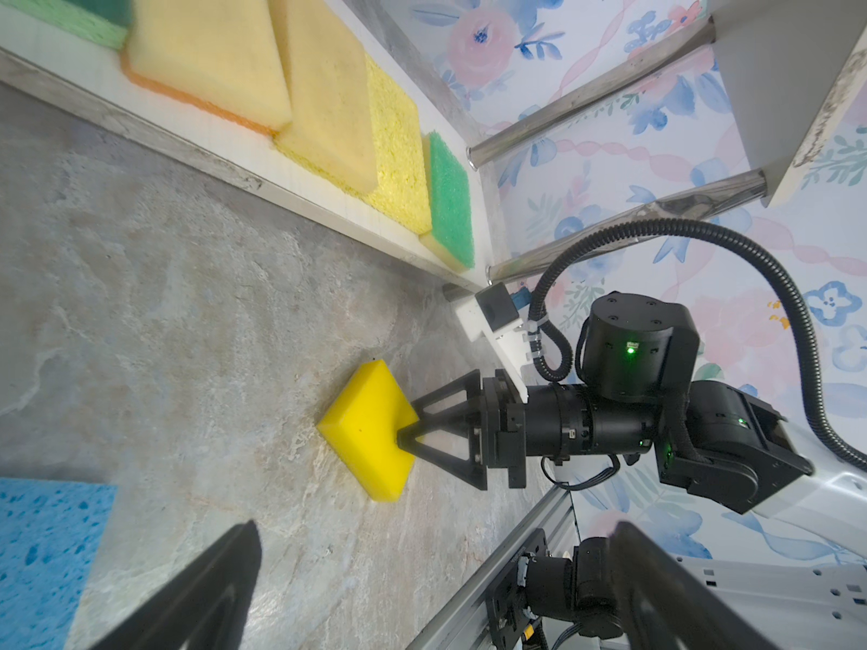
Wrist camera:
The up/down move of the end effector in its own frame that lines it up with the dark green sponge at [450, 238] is one centimetre up.
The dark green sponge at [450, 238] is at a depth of thirty-four centimetres.
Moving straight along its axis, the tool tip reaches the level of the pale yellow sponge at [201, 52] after fourteen centimetres.
